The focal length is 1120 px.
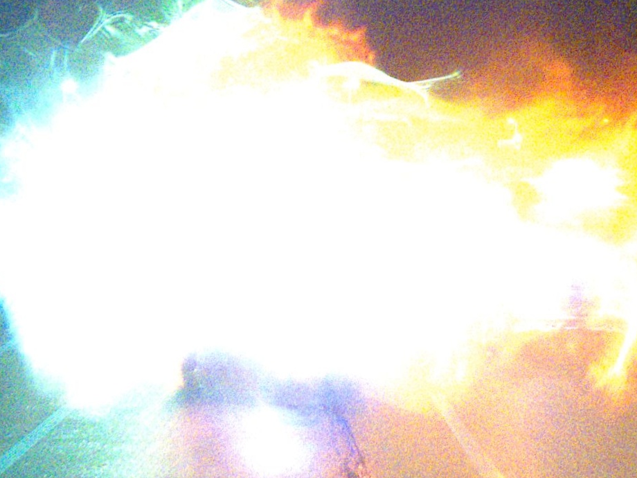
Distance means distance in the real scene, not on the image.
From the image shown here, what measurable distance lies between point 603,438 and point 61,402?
156 inches

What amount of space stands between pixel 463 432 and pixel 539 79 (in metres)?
48.1

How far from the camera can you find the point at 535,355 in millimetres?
11005

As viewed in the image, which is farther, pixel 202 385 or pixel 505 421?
pixel 202 385

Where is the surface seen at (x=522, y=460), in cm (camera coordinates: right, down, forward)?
(125, 129, 687)

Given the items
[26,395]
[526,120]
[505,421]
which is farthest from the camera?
[526,120]

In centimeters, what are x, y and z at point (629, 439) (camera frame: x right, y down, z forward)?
(203, 124, 732)

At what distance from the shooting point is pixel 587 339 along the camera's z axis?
1075 cm

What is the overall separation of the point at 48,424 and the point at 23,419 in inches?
8.2

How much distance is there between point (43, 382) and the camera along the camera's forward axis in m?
9.74

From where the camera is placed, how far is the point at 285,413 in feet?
30.9

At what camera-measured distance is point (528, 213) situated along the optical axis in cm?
1084

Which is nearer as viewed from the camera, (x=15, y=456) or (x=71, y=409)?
(x=15, y=456)

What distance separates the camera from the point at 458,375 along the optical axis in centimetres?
992

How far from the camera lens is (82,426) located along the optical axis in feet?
25.7

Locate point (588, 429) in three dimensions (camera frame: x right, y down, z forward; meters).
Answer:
(1.86, 1.24, 7.73)

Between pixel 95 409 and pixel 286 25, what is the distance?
47.7 meters

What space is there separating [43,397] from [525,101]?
46.8 m

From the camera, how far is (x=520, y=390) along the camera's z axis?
9376 millimetres

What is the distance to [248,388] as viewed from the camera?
9467 millimetres

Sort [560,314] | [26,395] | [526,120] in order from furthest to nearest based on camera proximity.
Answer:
[526,120] > [560,314] > [26,395]

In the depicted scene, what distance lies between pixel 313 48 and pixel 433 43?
5.90 metres

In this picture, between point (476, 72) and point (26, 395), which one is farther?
point (476, 72)
